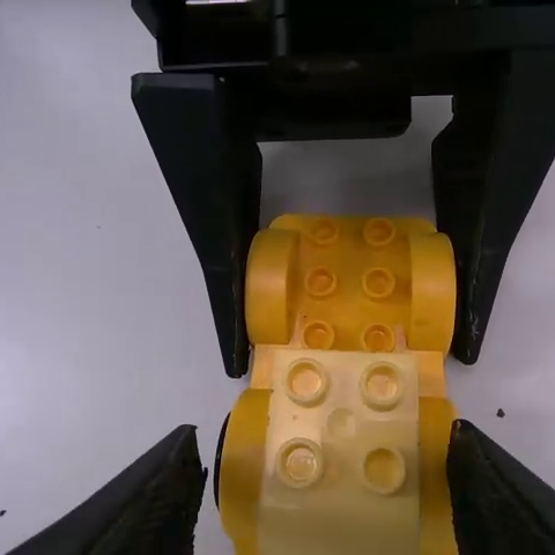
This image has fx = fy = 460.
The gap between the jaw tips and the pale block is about 8 mm.
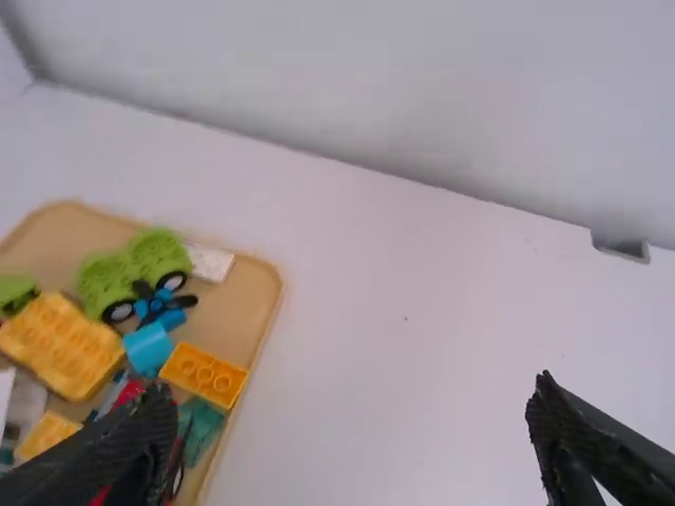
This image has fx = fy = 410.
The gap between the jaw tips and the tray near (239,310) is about 304 mm.
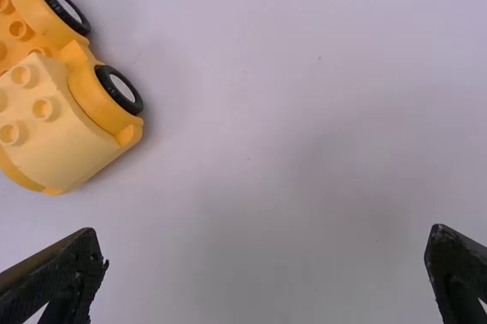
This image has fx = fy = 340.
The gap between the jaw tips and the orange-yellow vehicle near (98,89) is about 92 mm.
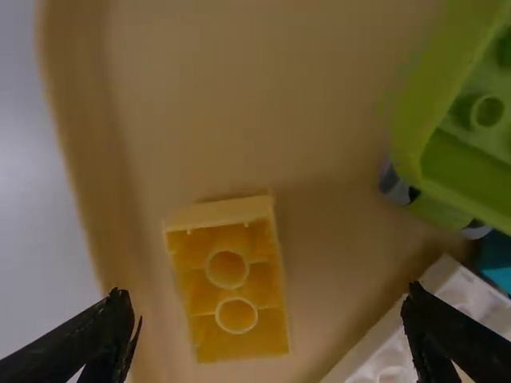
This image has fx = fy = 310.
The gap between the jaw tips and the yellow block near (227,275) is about 15 mm.
